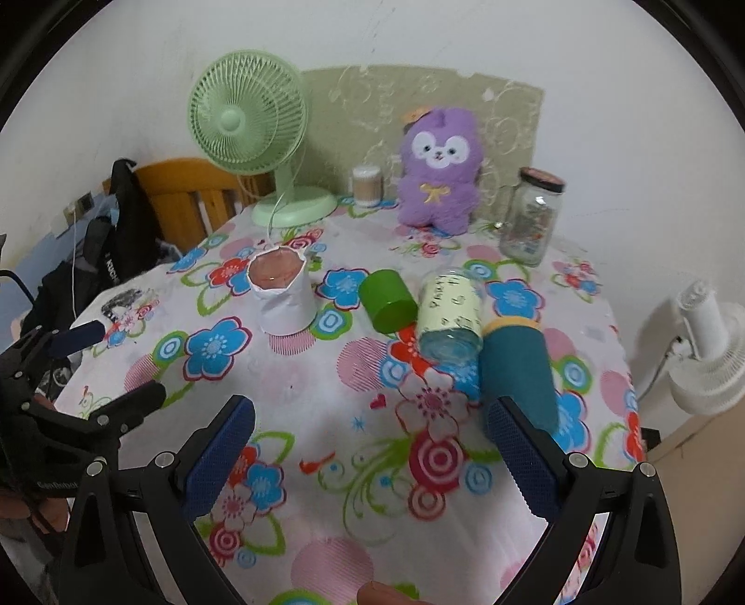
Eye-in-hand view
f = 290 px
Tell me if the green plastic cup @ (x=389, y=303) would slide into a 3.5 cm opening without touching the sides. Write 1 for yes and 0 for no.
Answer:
0
